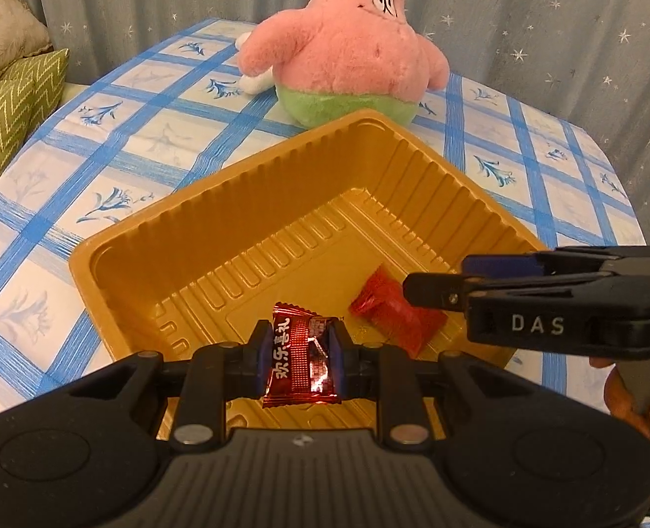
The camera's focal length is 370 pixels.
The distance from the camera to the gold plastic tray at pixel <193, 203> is 22.3 cm.
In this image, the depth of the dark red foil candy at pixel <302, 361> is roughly 14.0 cm.
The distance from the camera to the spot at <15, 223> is 25.4 cm.
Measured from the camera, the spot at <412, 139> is 28.9 cm away.
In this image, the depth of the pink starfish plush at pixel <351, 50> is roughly 28.4 cm.
